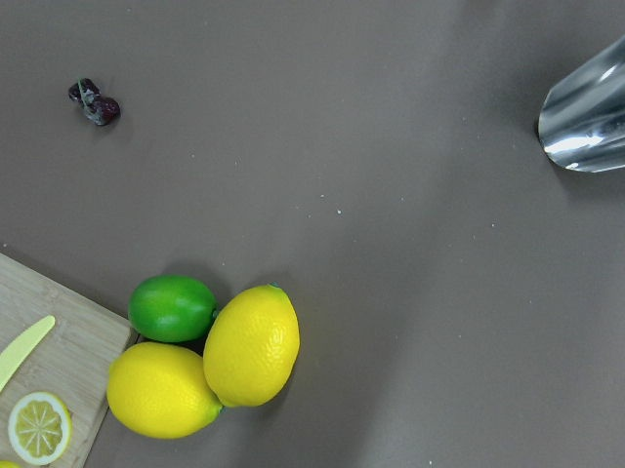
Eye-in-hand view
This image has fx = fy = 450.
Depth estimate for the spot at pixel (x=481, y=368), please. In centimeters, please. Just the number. 33.3
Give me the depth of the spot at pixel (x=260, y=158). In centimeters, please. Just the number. 38.8
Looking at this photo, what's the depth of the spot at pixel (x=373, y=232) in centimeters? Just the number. 36.1
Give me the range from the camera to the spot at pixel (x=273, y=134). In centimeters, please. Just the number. 38.8
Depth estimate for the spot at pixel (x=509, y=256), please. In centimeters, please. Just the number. 33.8
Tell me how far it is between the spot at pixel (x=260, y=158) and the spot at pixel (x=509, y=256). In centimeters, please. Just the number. 21.5
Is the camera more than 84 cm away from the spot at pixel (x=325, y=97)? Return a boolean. false
